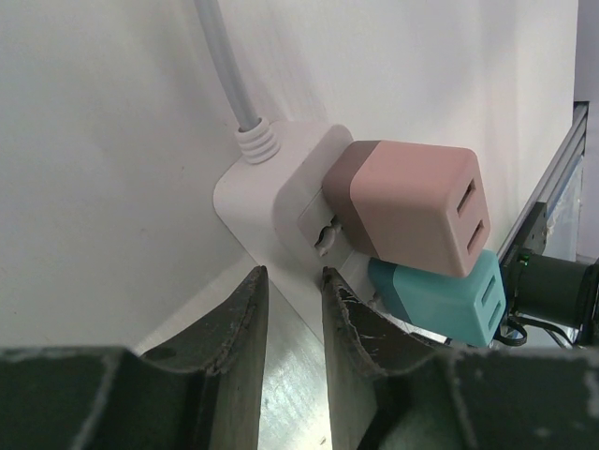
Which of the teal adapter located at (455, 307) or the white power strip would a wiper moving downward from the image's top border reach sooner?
The white power strip.
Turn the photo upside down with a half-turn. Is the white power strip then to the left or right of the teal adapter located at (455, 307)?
Right.
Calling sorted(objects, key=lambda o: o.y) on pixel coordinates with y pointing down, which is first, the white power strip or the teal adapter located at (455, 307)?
The white power strip.
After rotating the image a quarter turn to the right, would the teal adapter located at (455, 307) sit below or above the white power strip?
Below.
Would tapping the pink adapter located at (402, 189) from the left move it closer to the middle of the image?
No.
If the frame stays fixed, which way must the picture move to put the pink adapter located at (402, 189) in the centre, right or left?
Left.
